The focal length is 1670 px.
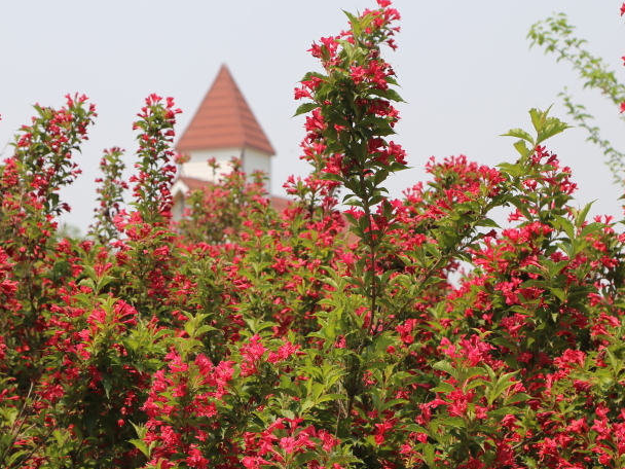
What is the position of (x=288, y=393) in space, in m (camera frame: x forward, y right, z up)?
(8.59, -0.12, -0.82)

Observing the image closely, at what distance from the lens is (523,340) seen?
34.2 ft

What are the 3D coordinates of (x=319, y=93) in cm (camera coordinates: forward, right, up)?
(840, 3, 71)

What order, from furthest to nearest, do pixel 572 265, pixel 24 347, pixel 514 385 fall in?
pixel 24 347
pixel 572 265
pixel 514 385

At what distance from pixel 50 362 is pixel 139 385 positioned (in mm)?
957

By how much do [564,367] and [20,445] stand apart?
4.24 metres

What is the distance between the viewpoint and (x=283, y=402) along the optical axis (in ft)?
27.1

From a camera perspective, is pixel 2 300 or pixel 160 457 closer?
pixel 160 457

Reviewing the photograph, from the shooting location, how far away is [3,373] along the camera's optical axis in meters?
12.2

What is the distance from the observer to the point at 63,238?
14.4 metres

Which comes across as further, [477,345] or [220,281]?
[220,281]

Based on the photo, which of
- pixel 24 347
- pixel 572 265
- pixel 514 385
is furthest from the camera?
pixel 24 347

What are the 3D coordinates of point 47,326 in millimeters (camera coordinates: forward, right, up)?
(12717, -2019, -701)

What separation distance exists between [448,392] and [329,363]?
653 millimetres

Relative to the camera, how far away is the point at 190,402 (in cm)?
860

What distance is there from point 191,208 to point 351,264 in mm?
12670

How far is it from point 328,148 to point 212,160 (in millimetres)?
16649

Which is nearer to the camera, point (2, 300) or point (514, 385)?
point (514, 385)

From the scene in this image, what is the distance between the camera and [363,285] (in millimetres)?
9152

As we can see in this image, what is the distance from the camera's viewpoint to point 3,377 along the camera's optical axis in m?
12.0

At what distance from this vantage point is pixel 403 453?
28.7 ft

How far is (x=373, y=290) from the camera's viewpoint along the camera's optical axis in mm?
8965

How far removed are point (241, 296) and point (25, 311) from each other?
201 centimetres
